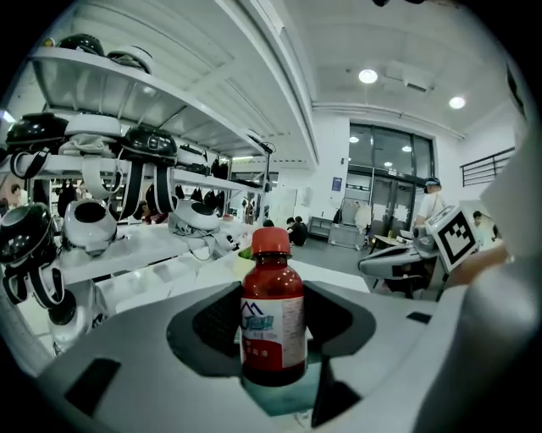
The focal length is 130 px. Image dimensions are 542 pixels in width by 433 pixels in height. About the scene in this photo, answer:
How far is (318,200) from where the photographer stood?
425.1 cm

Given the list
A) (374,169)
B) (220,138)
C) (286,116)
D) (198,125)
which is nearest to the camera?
(198,125)

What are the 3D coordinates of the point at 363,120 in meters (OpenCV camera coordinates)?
(3.534, -3.678, 3.479)

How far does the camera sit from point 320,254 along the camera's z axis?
2.880m

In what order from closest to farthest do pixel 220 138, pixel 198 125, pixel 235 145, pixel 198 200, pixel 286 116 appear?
pixel 198 125 → pixel 220 138 → pixel 235 145 → pixel 198 200 → pixel 286 116

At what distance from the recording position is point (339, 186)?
398.2cm

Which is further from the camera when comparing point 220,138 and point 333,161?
point 333,161

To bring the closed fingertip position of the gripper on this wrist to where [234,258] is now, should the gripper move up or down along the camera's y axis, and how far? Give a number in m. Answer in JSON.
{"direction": "down", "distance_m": 0.153}

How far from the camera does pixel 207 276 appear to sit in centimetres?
43.5

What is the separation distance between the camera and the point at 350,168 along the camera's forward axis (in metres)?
3.995

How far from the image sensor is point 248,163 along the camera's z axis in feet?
17.316

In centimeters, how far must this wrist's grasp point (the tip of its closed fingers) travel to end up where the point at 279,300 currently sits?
2.8

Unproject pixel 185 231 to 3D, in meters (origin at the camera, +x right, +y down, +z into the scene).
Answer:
(-0.583, 0.093, 0.799)

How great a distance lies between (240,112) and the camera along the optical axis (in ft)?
6.414

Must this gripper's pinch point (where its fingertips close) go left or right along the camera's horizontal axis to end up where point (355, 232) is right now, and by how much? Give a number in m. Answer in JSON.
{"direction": "right", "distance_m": 2.642}

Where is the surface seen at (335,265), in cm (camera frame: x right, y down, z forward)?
(136.0, 97.6, 238.8)

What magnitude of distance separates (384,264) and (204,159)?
105.7 centimetres

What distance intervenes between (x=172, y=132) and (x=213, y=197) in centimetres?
85.7

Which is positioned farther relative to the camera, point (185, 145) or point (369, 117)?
point (369, 117)

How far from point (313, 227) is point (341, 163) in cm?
246.2

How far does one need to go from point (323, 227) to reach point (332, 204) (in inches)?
34.34

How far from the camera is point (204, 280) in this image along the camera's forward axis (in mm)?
411

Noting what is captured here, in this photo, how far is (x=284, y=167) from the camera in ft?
15.228

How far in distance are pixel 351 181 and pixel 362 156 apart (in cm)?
108.1

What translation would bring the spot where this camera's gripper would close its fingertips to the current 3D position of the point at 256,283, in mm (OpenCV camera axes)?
(-18, -4, -21)

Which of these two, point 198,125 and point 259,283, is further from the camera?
point 198,125

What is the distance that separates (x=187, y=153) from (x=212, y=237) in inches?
23.89
